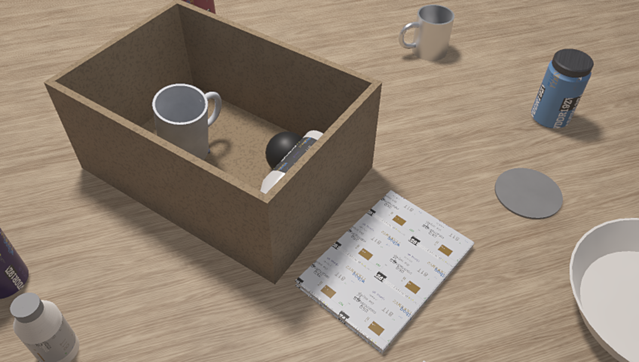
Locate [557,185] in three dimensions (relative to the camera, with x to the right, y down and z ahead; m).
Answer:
(0.367, 0.008, 0.868)

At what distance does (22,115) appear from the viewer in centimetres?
96.9

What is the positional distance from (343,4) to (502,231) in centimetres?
64.7

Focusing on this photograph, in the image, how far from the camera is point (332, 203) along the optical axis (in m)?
0.809

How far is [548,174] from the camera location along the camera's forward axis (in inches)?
35.00

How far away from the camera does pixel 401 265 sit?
0.759m

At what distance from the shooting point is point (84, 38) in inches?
44.30

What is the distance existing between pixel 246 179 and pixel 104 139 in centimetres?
21.6

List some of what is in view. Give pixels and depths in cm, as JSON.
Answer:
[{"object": "bottle", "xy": [44, 329], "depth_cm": 61.7}, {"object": "coaster", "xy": [528, 193], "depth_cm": 85.7}, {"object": "mug", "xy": [182, 110], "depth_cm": 87.8}, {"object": "jar", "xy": [562, 87], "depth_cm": 89.3}]

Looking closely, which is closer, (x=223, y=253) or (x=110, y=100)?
(x=223, y=253)

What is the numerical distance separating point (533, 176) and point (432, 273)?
0.261 m

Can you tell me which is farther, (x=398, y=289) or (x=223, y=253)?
(x=223, y=253)

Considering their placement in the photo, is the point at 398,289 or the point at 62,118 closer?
the point at 398,289

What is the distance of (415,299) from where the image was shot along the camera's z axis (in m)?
0.725

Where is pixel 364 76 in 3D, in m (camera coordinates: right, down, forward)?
(0.062, -0.144, 0.777)

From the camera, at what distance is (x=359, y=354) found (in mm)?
687

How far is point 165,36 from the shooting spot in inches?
35.74

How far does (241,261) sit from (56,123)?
0.443 metres
